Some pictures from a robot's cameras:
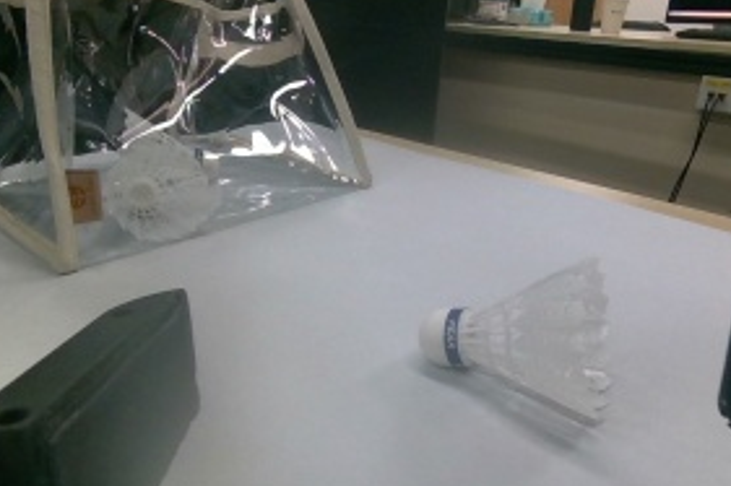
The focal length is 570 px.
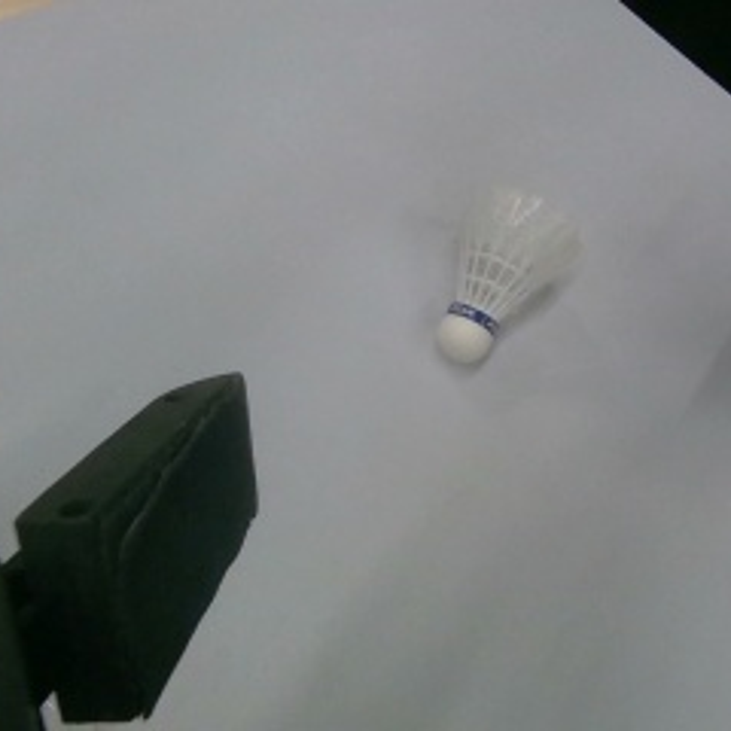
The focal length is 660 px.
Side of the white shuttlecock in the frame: right.
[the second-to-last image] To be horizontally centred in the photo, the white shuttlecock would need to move right.
